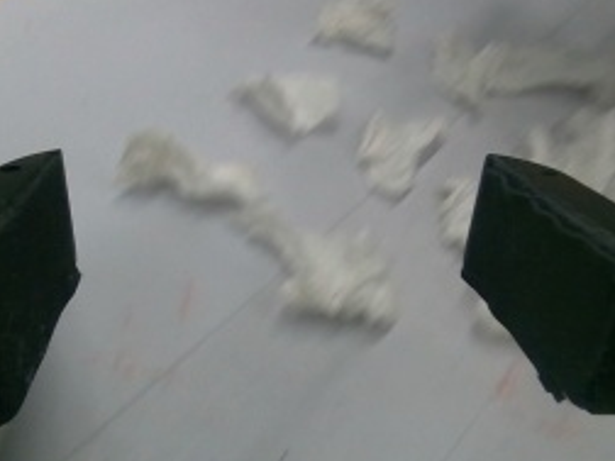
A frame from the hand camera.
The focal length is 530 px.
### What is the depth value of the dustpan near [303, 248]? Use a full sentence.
I can't spot any dustpan.

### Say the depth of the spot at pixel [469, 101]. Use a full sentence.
The picture puts the spot at pixel [469, 101] at a depth of 30.8 cm.

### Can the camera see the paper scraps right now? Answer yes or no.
Yes.

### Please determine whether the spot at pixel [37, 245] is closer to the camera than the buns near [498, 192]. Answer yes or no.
The camera can't see the buns from here.

